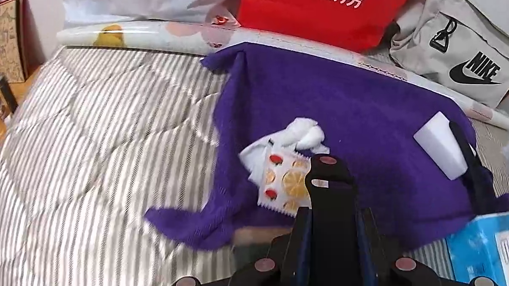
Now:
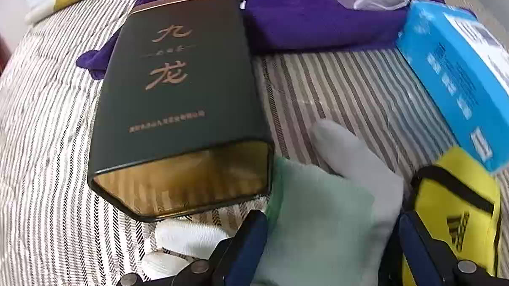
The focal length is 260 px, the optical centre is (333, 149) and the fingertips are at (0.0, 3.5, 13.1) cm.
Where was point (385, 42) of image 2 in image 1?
[442, 230]
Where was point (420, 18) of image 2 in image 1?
[476, 237]
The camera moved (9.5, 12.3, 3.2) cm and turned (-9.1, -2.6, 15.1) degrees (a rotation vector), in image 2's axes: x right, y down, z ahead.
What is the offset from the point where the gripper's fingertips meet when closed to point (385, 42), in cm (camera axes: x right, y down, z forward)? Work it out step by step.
In image 1: (442, 230)
Lens distortion: too large to triangulate
Depth ≈ 22.8 cm
Right of the camera ≈ 4.9 cm
Down from the camera ≈ -10.2 cm
Offset = (right, down, depth) - fingertips = (4.9, -10.2, 22.8) - (0.0, 3.5, 13.1) = (4.9, -13.7, 9.7) cm
Is that point where the fingertips would close? no
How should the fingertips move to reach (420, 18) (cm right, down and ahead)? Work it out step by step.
In image 1: (476, 237)
Lens distortion: too large to triangulate
Depth ≈ 19.4 cm
Right of the camera ≈ 7.5 cm
Down from the camera ≈ -11.2 cm
Offset = (right, down, depth) - fingertips = (7.5, -11.2, 19.4) - (0.0, 3.5, 13.1) = (7.5, -14.7, 6.3) cm
Is that point where the fingertips would close? no
